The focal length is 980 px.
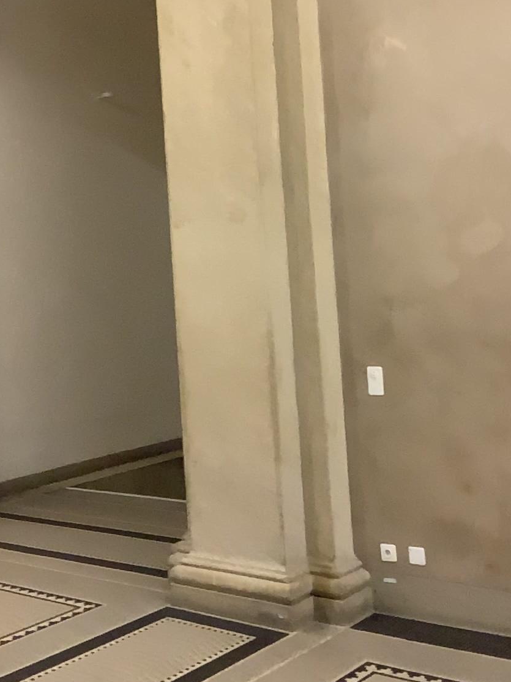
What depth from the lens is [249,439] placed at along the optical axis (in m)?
5.05

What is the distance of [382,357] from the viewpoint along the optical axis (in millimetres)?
4983

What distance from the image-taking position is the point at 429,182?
4.72m

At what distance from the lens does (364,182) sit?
493cm

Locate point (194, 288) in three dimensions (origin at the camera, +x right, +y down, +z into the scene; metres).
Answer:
(-0.31, -0.27, 4.91)

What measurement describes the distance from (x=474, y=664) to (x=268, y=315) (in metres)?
1.86

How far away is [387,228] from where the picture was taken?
4.88 metres

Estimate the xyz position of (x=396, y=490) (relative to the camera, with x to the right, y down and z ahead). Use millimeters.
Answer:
(709, 741, 5002)

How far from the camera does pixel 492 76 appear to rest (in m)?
4.47

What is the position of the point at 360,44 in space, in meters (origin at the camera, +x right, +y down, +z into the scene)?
(0.54, -1.51, 4.88)

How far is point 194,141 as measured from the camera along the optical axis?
16.0ft

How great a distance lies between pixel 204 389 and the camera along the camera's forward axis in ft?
16.5

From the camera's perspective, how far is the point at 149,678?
428cm
